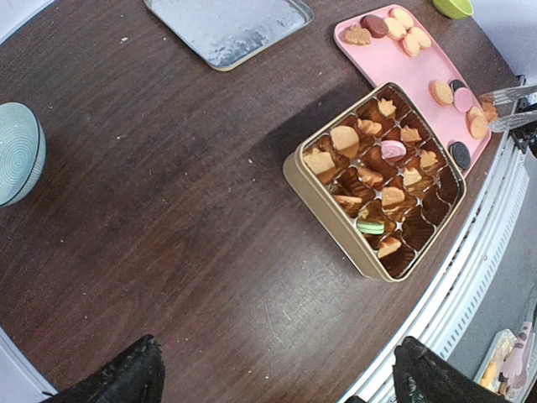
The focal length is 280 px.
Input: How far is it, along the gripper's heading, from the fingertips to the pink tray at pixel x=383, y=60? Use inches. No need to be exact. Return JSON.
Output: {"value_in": 15}
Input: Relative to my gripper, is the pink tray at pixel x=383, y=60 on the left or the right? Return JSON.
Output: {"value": "right"}
